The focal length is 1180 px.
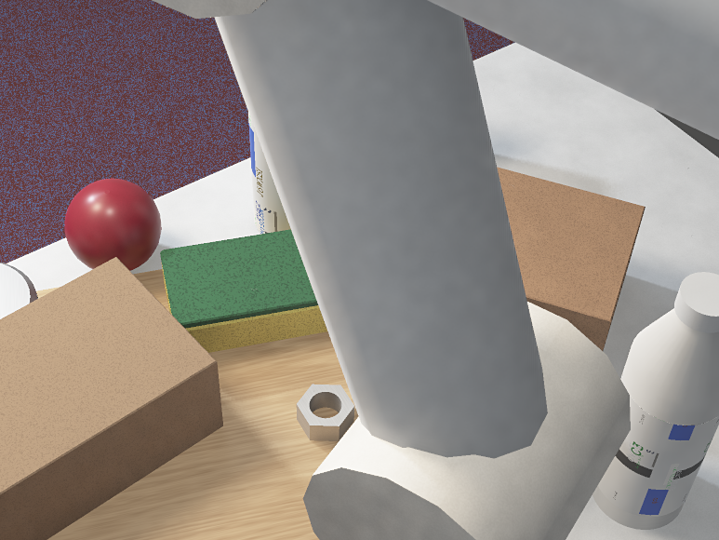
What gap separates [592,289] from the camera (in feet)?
2.466

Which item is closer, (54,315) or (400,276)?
(400,276)

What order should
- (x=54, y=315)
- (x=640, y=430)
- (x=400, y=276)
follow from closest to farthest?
(x=400, y=276)
(x=640, y=430)
(x=54, y=315)

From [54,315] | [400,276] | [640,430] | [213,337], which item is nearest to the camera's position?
[400,276]

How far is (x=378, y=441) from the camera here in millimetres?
465

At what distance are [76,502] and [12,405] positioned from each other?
69mm

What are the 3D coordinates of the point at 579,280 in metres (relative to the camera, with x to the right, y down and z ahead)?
(0.141, 0.007, 0.756)

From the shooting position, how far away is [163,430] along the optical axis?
71.1 centimetres

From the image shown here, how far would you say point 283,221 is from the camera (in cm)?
84.4

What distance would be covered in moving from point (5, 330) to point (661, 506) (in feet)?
1.336

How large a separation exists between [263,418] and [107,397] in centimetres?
11.6

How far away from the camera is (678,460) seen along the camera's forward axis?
2.161 ft

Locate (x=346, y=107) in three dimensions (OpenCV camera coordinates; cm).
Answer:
(-0.4, -5.0, 36.2)

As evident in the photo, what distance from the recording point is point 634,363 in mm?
635

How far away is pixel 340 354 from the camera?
449mm

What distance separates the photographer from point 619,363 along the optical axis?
0.800 metres

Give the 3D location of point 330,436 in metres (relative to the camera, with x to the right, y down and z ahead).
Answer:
(-0.018, 0.105, 0.746)

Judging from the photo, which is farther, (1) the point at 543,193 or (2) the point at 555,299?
(1) the point at 543,193

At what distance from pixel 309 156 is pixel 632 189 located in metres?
0.586

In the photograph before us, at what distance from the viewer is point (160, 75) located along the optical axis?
2.139m

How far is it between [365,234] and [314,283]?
0.046 meters

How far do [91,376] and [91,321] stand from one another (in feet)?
0.140
